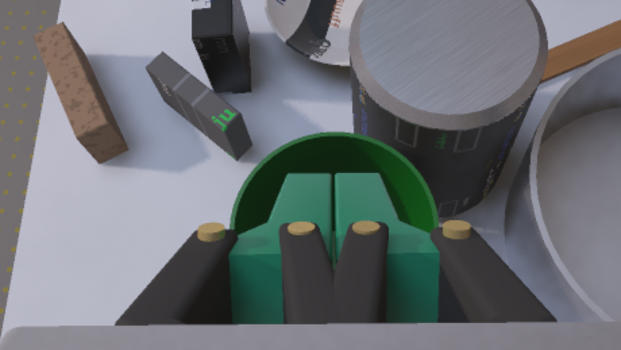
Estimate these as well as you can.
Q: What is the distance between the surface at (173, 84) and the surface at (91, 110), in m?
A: 0.042
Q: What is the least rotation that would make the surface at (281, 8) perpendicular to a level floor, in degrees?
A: 46
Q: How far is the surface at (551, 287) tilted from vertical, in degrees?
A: 0
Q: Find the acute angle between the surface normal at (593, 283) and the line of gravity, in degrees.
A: 0
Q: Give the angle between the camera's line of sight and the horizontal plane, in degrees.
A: 68
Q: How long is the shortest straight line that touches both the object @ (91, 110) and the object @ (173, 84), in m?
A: 0.027
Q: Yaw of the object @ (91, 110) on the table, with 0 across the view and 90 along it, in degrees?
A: 62
